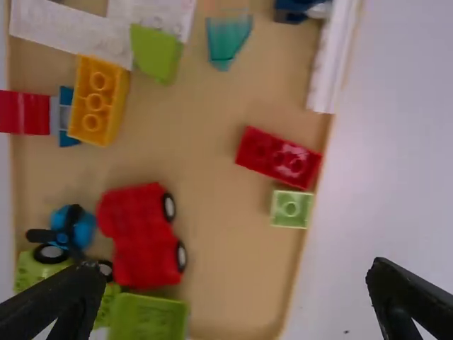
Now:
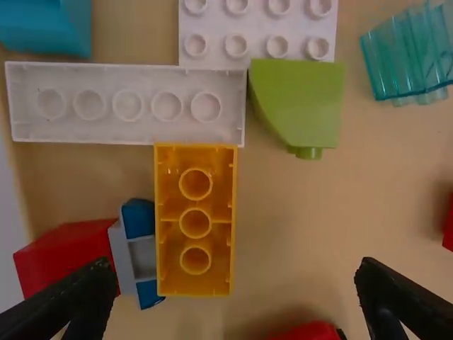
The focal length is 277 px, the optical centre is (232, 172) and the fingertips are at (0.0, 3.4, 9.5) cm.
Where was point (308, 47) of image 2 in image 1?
[173, 26]
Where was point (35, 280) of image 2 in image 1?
[6, 117]
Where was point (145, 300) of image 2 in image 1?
[63, 142]
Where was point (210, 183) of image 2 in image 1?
[105, 82]
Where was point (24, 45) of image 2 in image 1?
out of view
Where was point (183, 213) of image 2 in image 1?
[89, 95]
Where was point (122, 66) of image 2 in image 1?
[74, 9]
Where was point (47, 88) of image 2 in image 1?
[33, 8]
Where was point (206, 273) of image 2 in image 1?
[95, 131]
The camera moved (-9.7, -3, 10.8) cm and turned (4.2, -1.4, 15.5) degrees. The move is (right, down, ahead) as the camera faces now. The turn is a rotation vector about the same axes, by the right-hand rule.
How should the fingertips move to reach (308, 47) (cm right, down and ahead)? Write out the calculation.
Match in image 1: (173, 26)
Lens distortion: small
With the camera's turn undone = (173, 26) rotated by (-4.2, 1.4, -15.5) degrees = (149, 71)
Disparity in x = 149 - 308 = -159 px
Pixels from centre = 149 - 232 = -83 px
Depth = (focal length * move right - pixels from centre * move ahead) / disparity = (277 * (-9.7) - (-83) * 10.8) / (-159) = (-2686.9 - (-896.4)) / (-159) = -1790.5 / (-159) = 11.3 cm
Right of the camera = (x - centre x) * depth / focal length = (308 - 232) * 11.3 / 277 = 3.1 cm
Down from the camera = (y - centre y) * depth / focal length = (47 - 172) * 11.3 / 277 = -5.1 cm
Offset = (right, down, depth) - fingertips = (3.1, -5.1, 11.3) - (0.0, 3.4, 9.5) = (3.1, -8.5, 1.8) cm
If I closed now, would that point be between the fingertips? no
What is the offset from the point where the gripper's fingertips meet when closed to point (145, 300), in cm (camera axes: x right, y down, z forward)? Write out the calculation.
Match in image 1: (63, 142)
Lens distortion: small
With the camera's turn undone = (63, 142) rotated by (-4.2, 1.4, -15.5) degrees = (73, 207)
Disparity in y = 207 - 300 = -93 px
Pixels from centre = 207 - 172 = 35 px
Depth = (focal length * move down - pixels from centre * move ahead) / disparity = (277 * (-3) - 35 * 10.8) / (-93) = (-831 - 378) / (-93) = -1209 / (-93) = 13.0 cm
Right of the camera = (x - centre x) * depth / focal length = (145 - 232) * 13.0 / 277 = -4.1 cm
Down from the camera = (y - centre y) * depth / focal length = (300 - 172) * 13.0 / 277 = 6.0 cm
Offset = (right, down, depth) - fingertips = (-4.1, 6.0, 13.0) - (0.0, 3.4, 9.5) = (-4.1, 2.6, 3.5) cm
If I closed now, would that point be between the fingertips? no
